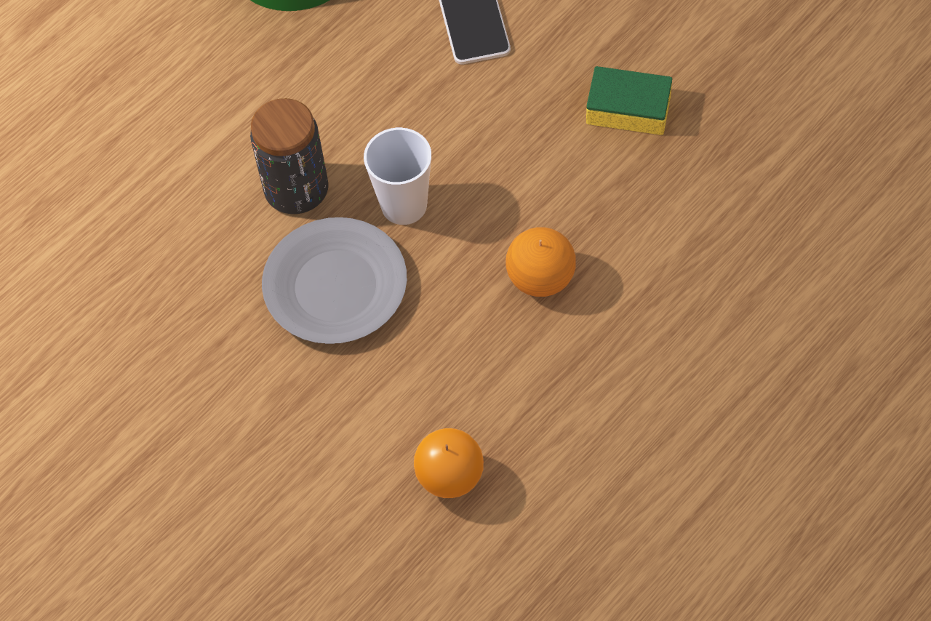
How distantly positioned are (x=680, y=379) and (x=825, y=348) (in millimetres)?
164

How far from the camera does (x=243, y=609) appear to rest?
202.2 cm

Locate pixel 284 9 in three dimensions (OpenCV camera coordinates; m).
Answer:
(-0.223, -0.370, 2.392)

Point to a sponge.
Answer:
[628,100]

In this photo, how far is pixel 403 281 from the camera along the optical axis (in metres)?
2.183

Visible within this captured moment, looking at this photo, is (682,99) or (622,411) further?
(682,99)

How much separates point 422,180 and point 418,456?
1.057ft

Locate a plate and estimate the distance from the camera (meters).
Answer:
(334, 280), 2.203 meters

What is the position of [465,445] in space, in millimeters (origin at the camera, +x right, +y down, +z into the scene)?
(0, 141, 2031)

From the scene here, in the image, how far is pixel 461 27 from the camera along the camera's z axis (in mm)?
2362

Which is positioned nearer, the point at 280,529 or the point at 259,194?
the point at 280,529

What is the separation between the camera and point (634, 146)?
2278 mm

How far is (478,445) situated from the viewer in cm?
205.3

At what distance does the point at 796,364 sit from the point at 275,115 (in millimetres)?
636

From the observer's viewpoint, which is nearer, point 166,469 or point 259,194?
point 166,469

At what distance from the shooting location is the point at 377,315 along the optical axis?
2.168 metres

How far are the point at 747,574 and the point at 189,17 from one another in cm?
97.3

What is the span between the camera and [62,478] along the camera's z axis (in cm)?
210.3

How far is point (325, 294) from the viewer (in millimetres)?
2195
